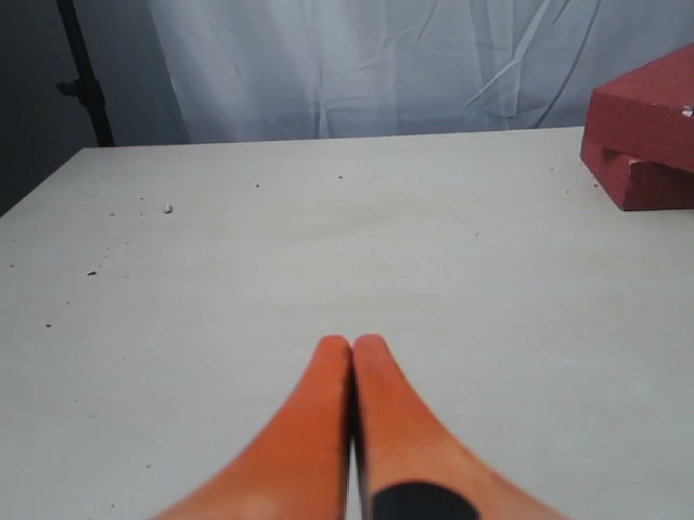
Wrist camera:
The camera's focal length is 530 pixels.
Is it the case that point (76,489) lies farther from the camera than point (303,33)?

No

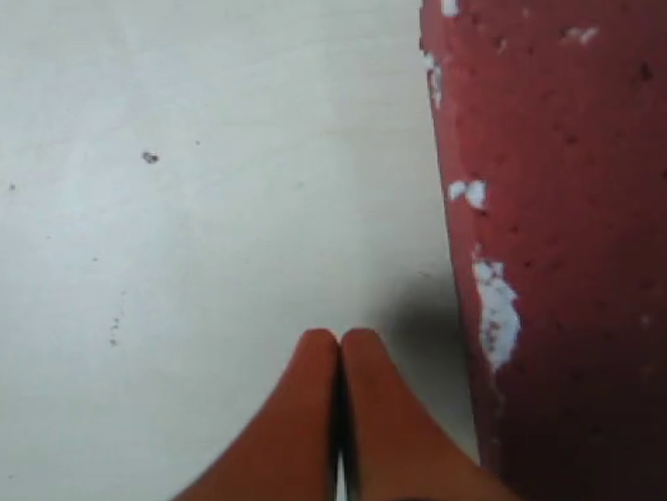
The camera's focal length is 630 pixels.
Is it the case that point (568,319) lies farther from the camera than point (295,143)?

No

